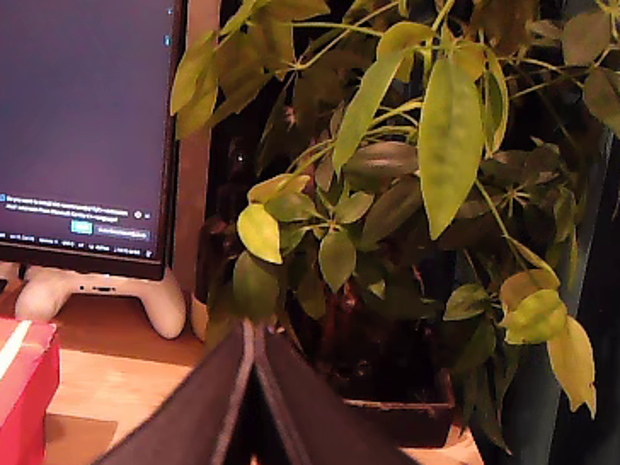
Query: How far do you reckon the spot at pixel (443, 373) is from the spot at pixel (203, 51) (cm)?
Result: 33.1 cm.
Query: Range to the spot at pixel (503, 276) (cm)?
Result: 57.1 cm.
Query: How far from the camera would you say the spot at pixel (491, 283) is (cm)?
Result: 57.5 cm.
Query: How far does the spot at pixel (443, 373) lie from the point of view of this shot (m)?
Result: 0.666 m.
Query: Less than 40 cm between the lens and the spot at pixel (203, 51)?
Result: No.
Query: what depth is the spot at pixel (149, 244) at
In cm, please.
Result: 59.1 cm.
